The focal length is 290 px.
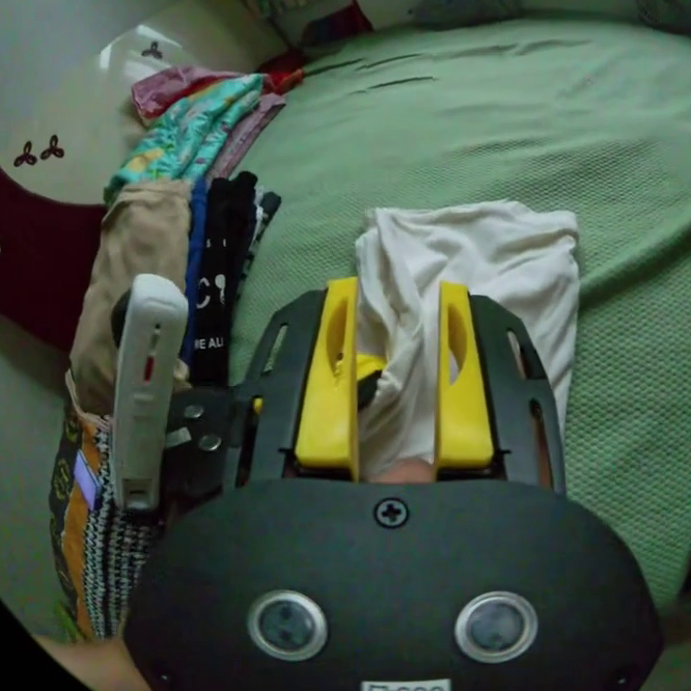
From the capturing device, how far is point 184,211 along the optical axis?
0.369 meters

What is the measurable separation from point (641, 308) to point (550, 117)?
354 mm

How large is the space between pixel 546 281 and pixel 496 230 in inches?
3.53

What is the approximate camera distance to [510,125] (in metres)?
0.318

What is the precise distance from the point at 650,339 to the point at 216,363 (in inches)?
19.81

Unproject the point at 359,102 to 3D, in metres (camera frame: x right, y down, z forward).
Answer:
(0.008, -0.584, 0.547)

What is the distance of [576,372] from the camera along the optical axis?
212mm

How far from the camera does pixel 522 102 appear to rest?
32.6 cm

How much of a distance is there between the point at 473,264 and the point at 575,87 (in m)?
0.497

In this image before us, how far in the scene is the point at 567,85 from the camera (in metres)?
0.296

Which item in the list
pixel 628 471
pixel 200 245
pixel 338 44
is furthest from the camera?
pixel 338 44

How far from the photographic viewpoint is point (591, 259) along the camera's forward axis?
0.221 metres

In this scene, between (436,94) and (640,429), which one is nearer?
(640,429)

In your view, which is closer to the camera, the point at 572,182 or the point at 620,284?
the point at 620,284

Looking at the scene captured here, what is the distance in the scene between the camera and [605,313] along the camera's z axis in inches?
8.05

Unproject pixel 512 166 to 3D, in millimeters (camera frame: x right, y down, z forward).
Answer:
(217, -236, 292)

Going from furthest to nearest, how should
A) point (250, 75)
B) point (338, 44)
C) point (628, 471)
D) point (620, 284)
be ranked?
point (338, 44), point (250, 75), point (620, 284), point (628, 471)

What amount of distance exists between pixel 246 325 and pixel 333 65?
3.387 feet

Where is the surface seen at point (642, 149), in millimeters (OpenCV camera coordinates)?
(408, -259, 194)

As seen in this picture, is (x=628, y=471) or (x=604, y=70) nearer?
(x=628, y=471)

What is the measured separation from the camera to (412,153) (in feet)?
1.270

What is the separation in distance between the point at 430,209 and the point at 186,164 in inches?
24.83

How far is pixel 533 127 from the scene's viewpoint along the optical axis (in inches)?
11.68
